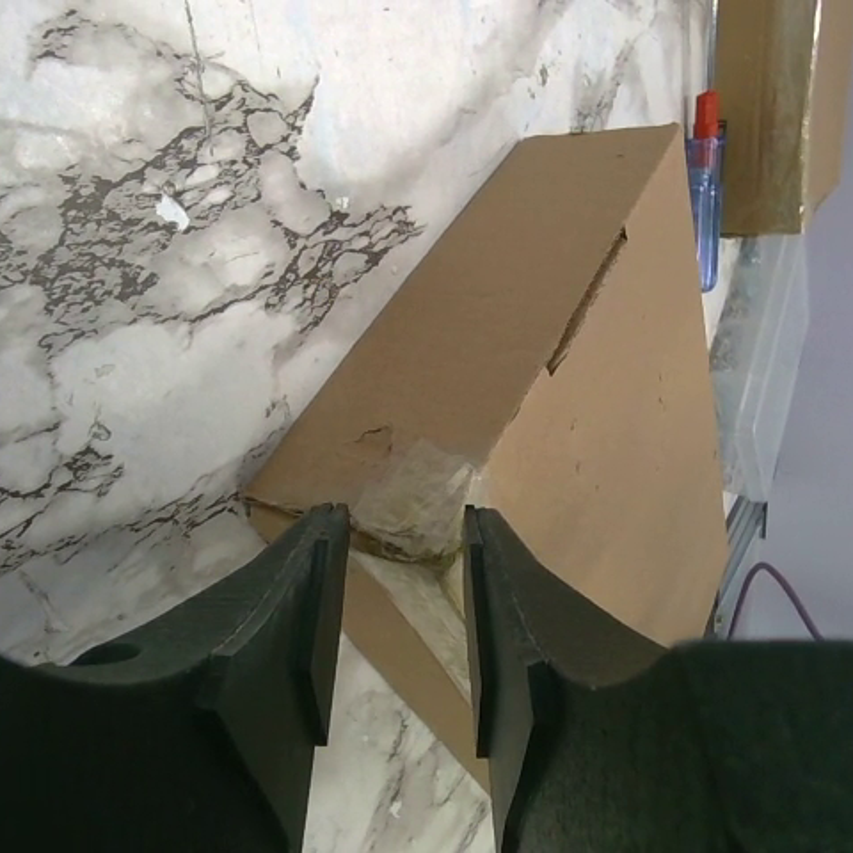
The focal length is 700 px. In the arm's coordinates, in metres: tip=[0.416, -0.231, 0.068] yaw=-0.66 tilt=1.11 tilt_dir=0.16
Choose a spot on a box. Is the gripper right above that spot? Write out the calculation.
Box: pixel (786, 52)
Going straight down, the gripper lands at: (395, 521)
Gap right in the image ~ 0.373 m
Gap up in the image ~ 0.204 m
Image right, in the arm's axes = (cos(yaw), sin(yaw)) = (cos(-0.66), sin(-0.66)) = (0.790, -0.613)
Image up, in the arm's axes = (-sin(yaw), cos(yaw)) = (0.613, 0.790)
Move = gap right * image right + gap up * image up = 0.373 * (0.790, -0.613) + 0.204 * (0.613, 0.790) = (0.420, -0.067) m
Target = tip + move = (0.416, -0.231) + (0.420, -0.067) = (0.836, -0.298) m
Distance to move = sqrt(0.420**2 + (-0.067)**2) = 0.425 m
Lined up (within 0.02 m)? 0.425 >= 0.02, so no
